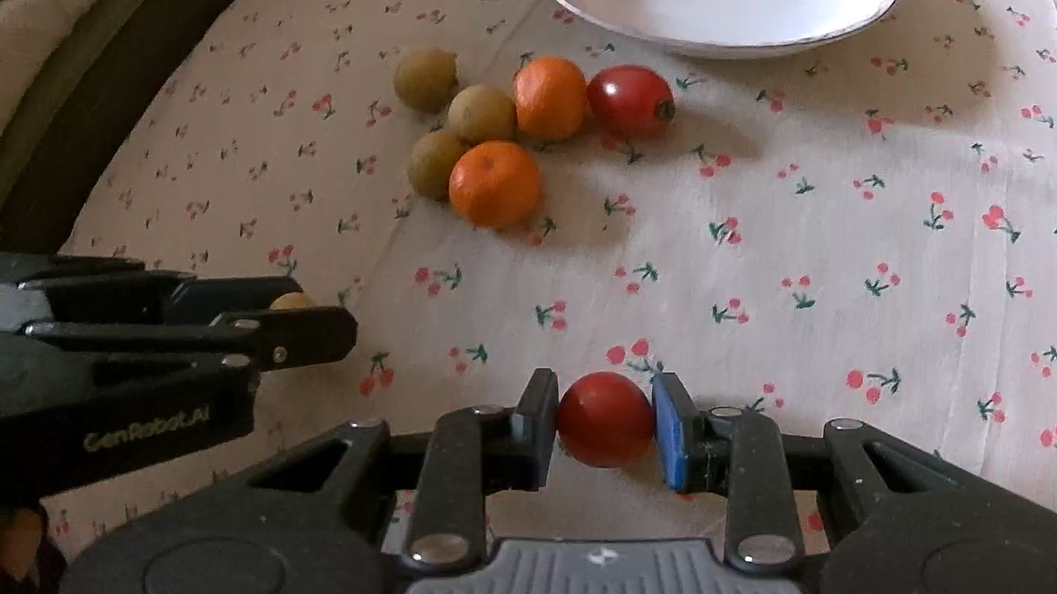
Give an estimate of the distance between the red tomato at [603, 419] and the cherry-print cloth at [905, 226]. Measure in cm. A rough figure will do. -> 14 centimetres
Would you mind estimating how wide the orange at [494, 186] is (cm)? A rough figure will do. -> 3 centimetres
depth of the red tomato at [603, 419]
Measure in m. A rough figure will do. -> 0.13 metres
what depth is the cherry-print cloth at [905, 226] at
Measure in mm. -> 191 millimetres
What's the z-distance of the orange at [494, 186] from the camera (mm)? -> 197 millimetres
